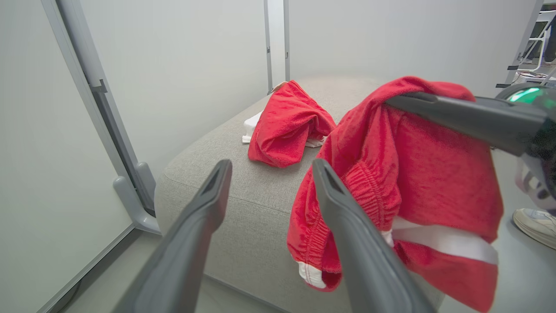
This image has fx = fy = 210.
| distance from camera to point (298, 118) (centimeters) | 35.1 |
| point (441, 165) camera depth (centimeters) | 13.9 |
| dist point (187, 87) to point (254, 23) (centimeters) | 64.9 |
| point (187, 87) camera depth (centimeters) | 80.8 |
